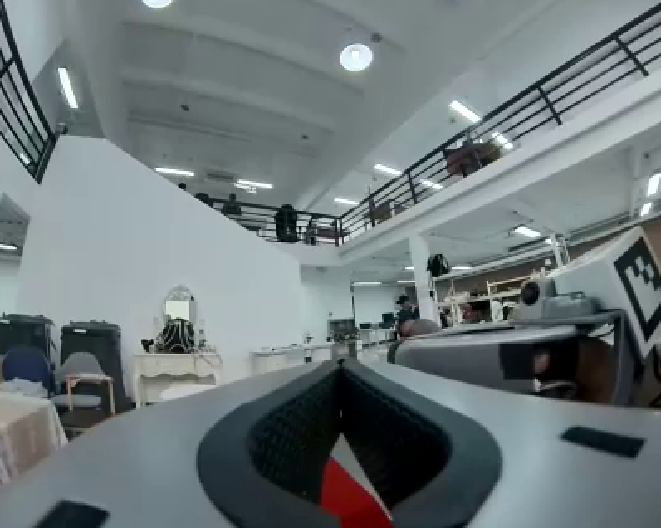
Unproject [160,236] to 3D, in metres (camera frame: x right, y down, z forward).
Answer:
(-2.208, -0.327, 2.895)

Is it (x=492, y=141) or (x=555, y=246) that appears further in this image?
(x=492, y=141)

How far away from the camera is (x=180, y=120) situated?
4287 millimetres

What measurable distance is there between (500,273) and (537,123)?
7.780ft

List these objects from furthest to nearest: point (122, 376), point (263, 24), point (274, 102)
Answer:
point (274, 102) > point (263, 24) > point (122, 376)

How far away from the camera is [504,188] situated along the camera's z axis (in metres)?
2.857

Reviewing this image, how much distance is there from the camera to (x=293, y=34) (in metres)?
3.152

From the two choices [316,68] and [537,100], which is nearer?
[537,100]

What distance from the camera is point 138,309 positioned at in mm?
2555

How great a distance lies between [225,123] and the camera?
4.739 metres

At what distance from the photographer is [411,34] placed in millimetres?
3098

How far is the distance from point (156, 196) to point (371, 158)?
14.850 feet

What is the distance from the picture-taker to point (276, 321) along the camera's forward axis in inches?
139.51

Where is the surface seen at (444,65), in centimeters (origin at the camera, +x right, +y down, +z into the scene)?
(195.0, -341.5, 331.7)

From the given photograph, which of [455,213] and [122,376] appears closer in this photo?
[122,376]

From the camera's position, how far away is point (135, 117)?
384.8cm

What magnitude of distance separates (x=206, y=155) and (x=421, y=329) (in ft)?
19.890

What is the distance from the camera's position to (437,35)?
2.937 meters

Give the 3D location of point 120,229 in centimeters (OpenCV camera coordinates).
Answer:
(-262.9, -38.4, 260.1)

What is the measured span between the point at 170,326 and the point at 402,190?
456.9cm

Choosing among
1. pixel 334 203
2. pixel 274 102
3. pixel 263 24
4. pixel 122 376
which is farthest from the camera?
pixel 334 203

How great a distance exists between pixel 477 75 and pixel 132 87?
6190mm

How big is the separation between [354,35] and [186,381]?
220.48 inches
